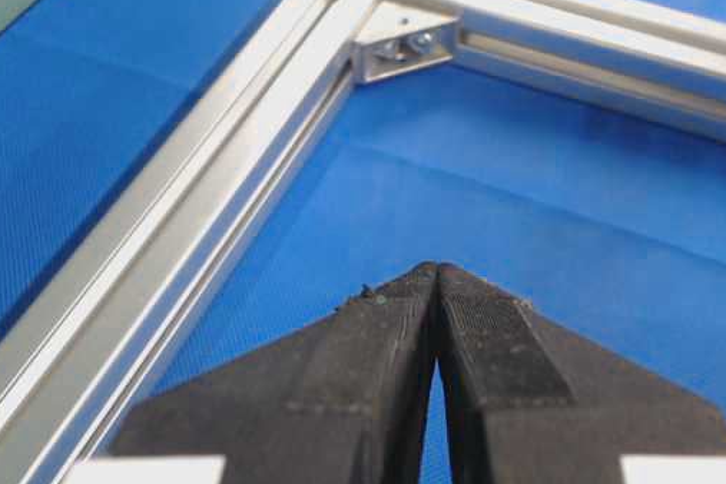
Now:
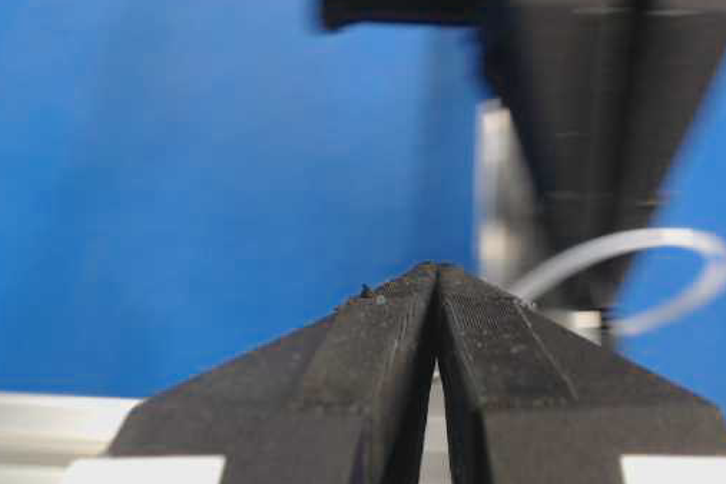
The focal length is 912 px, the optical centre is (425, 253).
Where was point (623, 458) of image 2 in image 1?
on the gripper
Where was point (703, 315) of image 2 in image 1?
out of view
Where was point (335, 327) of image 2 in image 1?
on the gripper
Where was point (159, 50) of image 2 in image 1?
out of view
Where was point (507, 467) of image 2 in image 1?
on the gripper
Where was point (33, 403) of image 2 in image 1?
out of view
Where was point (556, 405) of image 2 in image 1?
on the gripper
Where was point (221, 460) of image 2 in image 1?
on the gripper
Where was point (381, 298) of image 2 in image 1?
on the gripper
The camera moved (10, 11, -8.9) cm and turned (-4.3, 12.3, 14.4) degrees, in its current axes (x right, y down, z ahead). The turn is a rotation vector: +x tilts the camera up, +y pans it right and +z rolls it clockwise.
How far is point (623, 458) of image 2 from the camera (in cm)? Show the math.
Match in image 1: it moves with the camera, so can't triangulate
Estimated depth ≈ 7.0 cm
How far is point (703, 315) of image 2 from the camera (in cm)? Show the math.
Match in image 1: out of view, so can't triangulate
Estimated depth ≈ 27.9 cm
